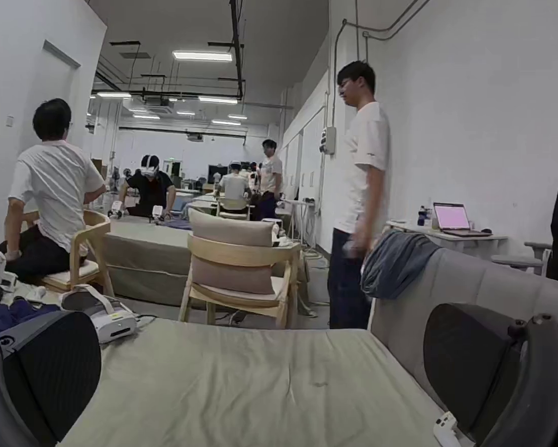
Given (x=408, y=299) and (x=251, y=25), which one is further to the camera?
(x=251, y=25)

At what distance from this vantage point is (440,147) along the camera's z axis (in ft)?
8.126

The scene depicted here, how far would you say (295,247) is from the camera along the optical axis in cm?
144.1

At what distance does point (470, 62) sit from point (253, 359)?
2689 millimetres

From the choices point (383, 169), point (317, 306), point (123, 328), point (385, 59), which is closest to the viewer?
point (123, 328)

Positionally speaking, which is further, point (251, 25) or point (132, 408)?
point (251, 25)

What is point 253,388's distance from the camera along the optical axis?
0.672 m

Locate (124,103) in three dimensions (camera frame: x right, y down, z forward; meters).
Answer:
(-4.584, -3.388, 7.134)

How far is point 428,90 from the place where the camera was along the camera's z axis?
2607 millimetres

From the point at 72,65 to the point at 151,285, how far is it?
9.599ft

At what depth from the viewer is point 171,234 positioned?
7.549ft

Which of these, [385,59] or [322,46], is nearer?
[385,59]

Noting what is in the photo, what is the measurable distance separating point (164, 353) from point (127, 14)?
8.376 metres

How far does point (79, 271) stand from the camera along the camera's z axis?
4.038 ft

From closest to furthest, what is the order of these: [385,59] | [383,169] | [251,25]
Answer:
1. [383,169]
2. [385,59]
3. [251,25]

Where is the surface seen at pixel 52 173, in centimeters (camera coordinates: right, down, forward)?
(-110.1, -19.5, 110.5)

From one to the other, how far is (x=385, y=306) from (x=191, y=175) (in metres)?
7.384

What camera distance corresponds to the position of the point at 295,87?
8064mm

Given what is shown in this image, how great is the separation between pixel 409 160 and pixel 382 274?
2680 mm

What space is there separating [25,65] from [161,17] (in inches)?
225.83

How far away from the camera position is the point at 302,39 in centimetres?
692.6

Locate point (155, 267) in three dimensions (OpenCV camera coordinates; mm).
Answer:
(-883, 340, 1958)

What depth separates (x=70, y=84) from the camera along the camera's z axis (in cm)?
267.4
